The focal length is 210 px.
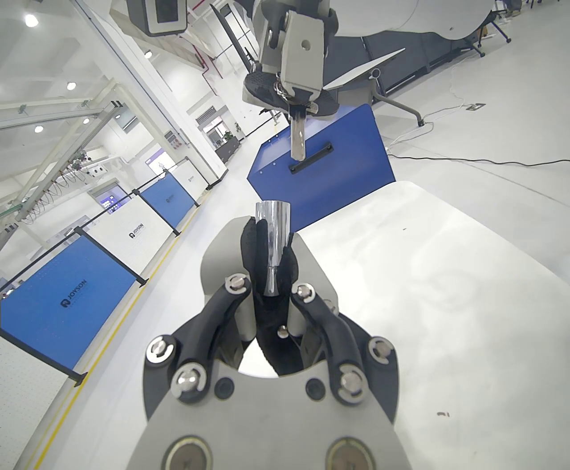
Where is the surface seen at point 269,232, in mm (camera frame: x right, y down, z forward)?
(-2, -3, 109)

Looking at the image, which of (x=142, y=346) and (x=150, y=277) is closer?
(x=142, y=346)

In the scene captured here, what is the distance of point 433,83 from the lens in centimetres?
282.0

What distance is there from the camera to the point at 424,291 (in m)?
0.328

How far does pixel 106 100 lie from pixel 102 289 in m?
4.517

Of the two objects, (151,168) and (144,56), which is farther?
(151,168)

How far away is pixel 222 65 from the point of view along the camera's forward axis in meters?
6.052

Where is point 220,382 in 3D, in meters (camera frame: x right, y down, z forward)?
(-0.015, 0.042, 0.060)

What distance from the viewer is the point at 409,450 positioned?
205mm

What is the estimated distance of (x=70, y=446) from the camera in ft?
4.593

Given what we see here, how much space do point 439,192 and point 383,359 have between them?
5.539ft

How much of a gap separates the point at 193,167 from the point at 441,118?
523.2 cm

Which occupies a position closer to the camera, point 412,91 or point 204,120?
point 412,91

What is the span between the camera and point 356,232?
526mm

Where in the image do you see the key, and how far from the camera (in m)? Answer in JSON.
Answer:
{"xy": [296, 137], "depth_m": 0.117}

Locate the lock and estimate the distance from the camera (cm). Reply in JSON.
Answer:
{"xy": [273, 230], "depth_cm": 10.8}

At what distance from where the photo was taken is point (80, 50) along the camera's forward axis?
3.701m

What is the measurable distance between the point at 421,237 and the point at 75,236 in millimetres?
3786

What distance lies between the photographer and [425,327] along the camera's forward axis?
290 mm
